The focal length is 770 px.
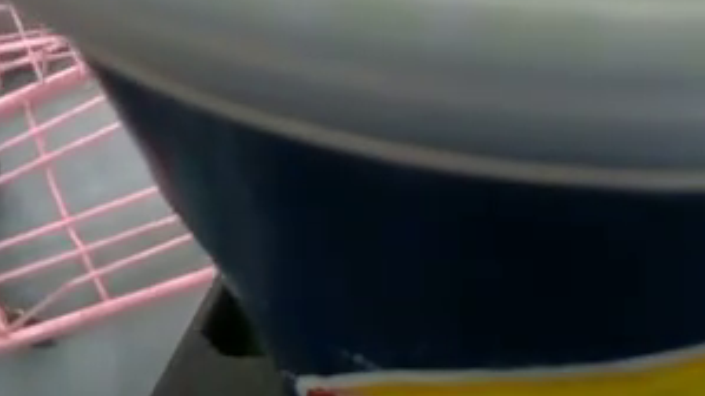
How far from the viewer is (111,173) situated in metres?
1.067

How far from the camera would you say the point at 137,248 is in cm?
104.8

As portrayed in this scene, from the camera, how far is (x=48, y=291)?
0.983 metres

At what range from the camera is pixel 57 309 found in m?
0.981

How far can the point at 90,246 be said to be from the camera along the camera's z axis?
101.7 centimetres

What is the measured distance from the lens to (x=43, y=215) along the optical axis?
102.4 centimetres

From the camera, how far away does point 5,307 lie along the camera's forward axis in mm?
956

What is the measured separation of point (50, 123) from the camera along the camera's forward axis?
3.494ft

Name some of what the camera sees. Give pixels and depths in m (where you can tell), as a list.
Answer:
- clear lid (526, 50)
- cart (20, 180): 1.031 m
